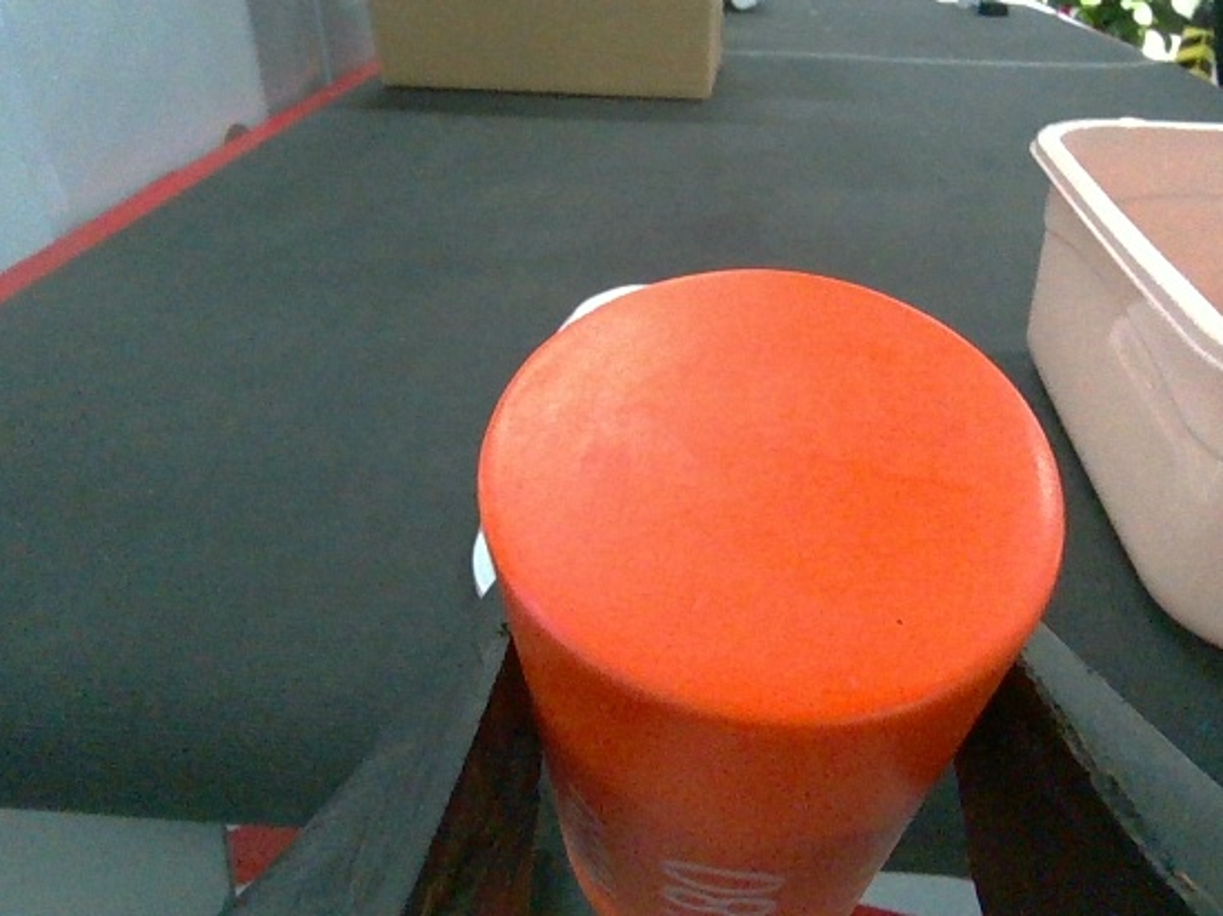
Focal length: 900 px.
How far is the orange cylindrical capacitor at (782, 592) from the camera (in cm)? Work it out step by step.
True span ~ 4.0 cm
Opposite edges: (503, 592), (1052, 592)
Span in pixels = 1052 - 503 = 549 px
Depth = focal length * true span / span in pixels = 900 * 4.0 / 549 = 6.6 cm
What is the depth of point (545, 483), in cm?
6.8
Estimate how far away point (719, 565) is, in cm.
6.4
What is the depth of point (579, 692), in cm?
6.5
